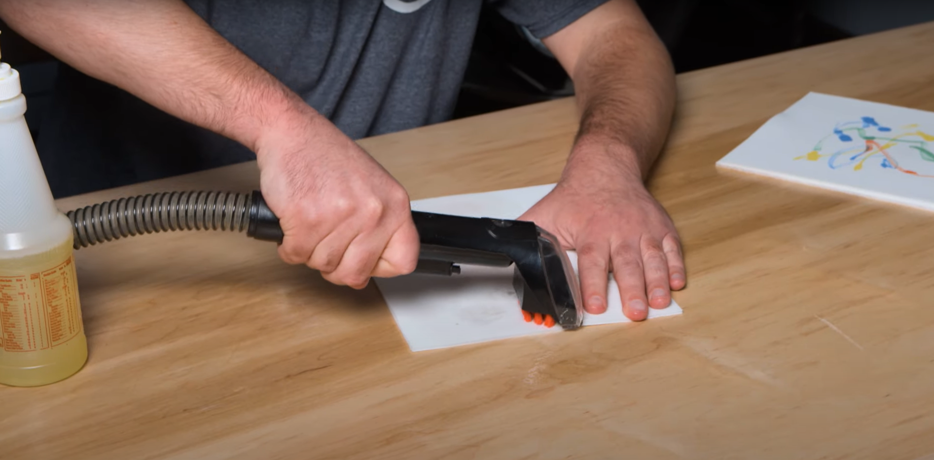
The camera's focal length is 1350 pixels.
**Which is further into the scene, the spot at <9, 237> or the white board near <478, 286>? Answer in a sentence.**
The white board near <478, 286> is deeper.

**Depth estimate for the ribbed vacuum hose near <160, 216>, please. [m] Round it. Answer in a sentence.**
I'd say 1.1 m.

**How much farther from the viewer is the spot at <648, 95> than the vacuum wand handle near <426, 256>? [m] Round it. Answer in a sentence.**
The spot at <648, 95> is 0.4 m farther back.

